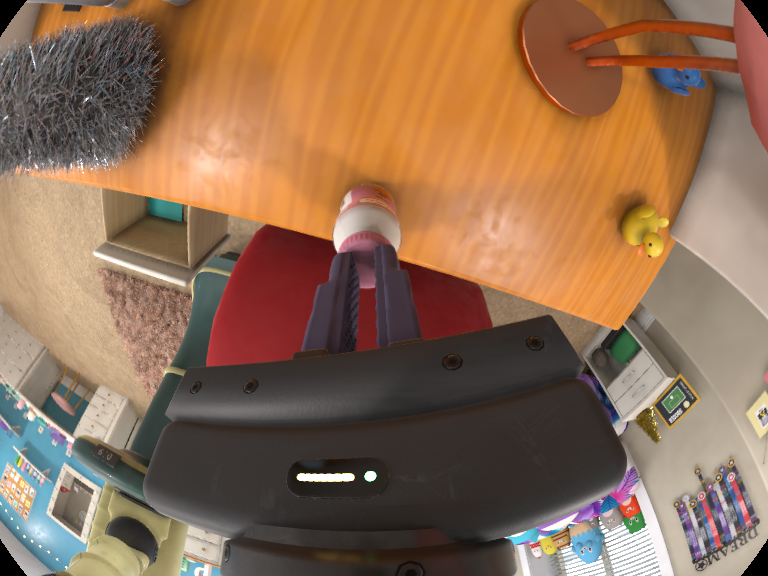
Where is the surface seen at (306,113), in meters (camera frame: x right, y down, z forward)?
(-0.064, -0.144, 0.190)

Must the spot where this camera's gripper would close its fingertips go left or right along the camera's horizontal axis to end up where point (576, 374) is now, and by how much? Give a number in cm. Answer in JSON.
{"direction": "right", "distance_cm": 5.3}

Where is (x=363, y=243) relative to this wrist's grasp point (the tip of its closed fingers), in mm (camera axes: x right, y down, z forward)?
(-1, -10, -7)

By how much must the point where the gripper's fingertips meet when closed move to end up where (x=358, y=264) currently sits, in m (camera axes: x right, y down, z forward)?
(-0.005, 0.000, 0.000)

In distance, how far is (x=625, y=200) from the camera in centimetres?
23.6

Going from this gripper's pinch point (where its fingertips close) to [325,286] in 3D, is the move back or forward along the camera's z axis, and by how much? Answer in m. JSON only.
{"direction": "back", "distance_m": 0.032}

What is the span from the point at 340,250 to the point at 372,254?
0.02 meters

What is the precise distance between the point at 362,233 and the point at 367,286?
1.22 inches

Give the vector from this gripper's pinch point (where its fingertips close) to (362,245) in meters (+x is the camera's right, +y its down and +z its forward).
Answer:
(-0.002, -0.009, -0.006)

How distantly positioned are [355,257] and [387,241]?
0.79 inches

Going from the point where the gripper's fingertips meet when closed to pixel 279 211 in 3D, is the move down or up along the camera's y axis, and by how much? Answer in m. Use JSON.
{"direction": "up", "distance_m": 0.058}

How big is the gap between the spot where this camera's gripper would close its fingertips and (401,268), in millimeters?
274

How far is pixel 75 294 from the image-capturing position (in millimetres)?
1102

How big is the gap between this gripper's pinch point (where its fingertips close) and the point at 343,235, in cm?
2.8

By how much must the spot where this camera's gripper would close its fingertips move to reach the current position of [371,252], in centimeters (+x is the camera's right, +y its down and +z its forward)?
(0.3, -0.6, -0.4)

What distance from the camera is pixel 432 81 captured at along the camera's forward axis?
0.590 ft

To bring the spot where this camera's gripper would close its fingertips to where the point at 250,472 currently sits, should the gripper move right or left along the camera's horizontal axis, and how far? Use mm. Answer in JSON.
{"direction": "left", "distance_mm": 17}

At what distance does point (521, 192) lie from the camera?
236 mm

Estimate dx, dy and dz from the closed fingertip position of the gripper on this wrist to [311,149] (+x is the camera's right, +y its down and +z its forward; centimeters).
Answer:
(-5.2, -10.4, 5.6)

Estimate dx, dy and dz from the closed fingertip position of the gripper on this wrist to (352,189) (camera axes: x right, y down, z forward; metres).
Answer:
(-0.017, -0.069, 0.067)
